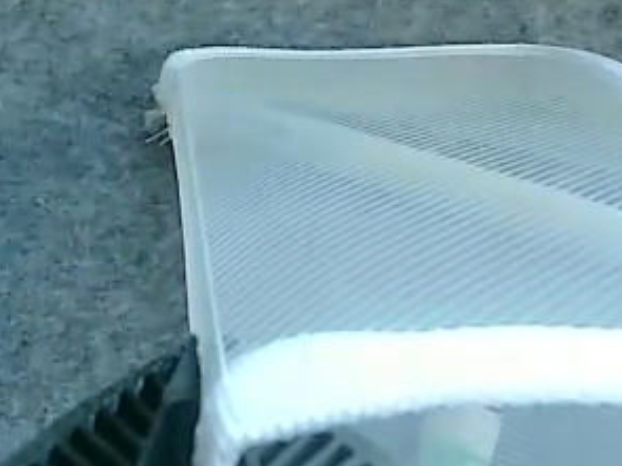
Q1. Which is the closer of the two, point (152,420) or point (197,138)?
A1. point (152,420)

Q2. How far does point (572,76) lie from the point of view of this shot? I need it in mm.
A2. 287

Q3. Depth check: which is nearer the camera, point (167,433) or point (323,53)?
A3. point (167,433)

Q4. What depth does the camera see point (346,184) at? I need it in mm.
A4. 248

